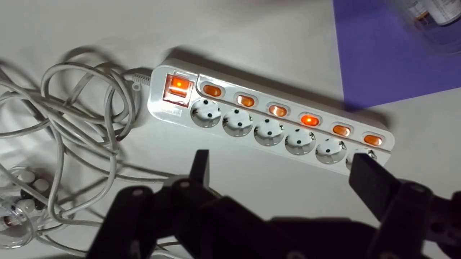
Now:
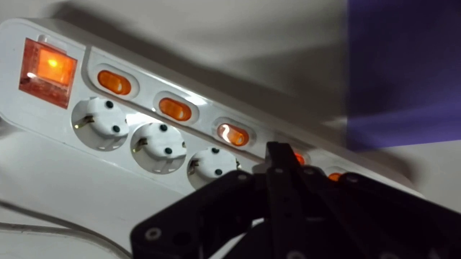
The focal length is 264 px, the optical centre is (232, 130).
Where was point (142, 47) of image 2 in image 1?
[218, 66]
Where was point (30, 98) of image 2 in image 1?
[169, 104]
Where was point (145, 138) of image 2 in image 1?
[226, 118]
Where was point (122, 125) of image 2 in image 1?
[214, 112]
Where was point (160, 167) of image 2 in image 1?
[237, 133]
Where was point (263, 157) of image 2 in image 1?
[295, 121]
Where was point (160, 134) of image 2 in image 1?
[235, 115]
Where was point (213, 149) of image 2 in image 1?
[265, 120]
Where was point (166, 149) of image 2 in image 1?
[238, 123]
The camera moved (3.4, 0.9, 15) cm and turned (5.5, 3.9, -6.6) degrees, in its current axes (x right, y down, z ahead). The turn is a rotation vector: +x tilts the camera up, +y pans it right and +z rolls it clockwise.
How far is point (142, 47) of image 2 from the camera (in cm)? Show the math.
Match in image 1: (218, 66)
Lens distortion: small
With the camera's turn undone = (218, 66) rotated by (-5.5, -3.9, 6.6) degrees = (206, 90)
Shift in x = 206 - 142 = 64 px
Pixels from centre = 206 - 232 = -26 px
Depth = (focal length * move right - pixels from centre * move ahead) / shift = (264 * 3.4 - (-26) * 15) / 64 = (897.6 - (-390)) / 64 = 1287.6 / 64 = 20.1 cm
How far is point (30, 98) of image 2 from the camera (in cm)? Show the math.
Match in image 1: (169, 104)
Lens distortion: small
With the camera's turn undone = (169, 104) rotated by (-5.5, -3.9, 6.6) degrees = (152, 121)
Shift in x = 152 - 30 = 122 px
Pixels from centre = 152 - 232 = -80 px
Depth = (focal length * move right - pixels from centre * move ahead) / shift = (264 * 3.4 - (-80) * 15) / 122 = (897.6 - (-1200)) / 122 = 2097.6 / 122 = 17.2 cm
